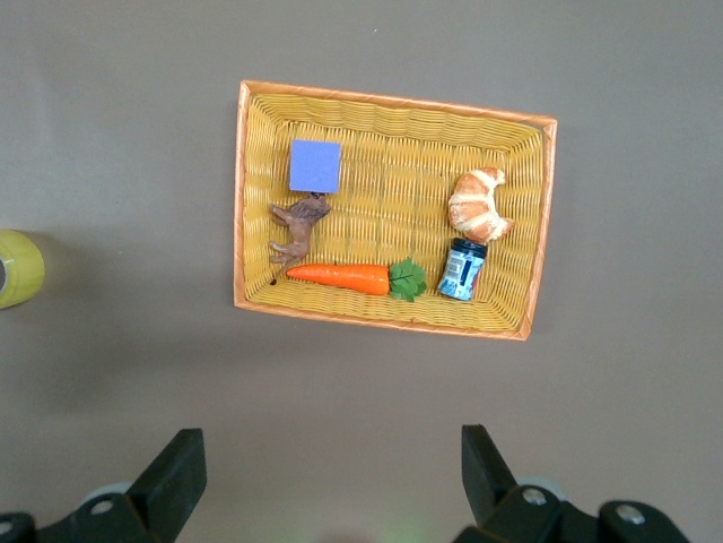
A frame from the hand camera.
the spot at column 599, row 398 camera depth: 25 in.
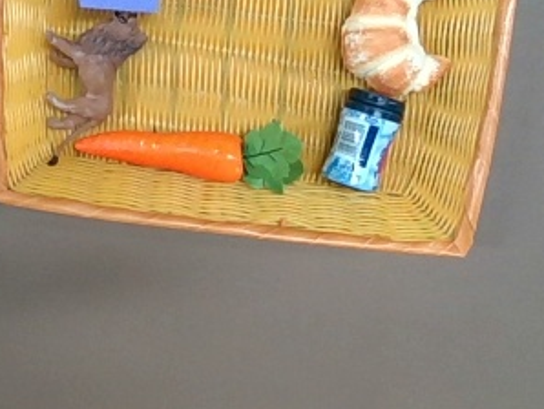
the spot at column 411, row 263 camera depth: 25 in.
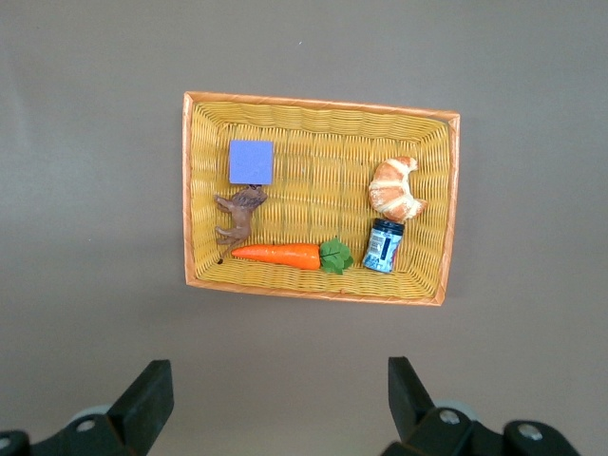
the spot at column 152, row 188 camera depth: 23 in.
